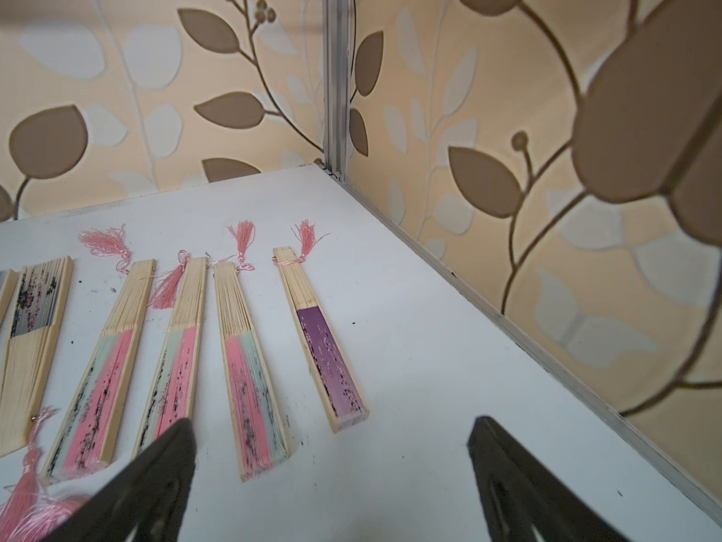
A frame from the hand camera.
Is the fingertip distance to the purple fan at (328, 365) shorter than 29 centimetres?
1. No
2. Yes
2
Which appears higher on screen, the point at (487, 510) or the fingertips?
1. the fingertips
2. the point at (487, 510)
1
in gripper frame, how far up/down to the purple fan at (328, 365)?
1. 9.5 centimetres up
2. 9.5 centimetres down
2
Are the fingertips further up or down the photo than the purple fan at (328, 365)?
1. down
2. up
1
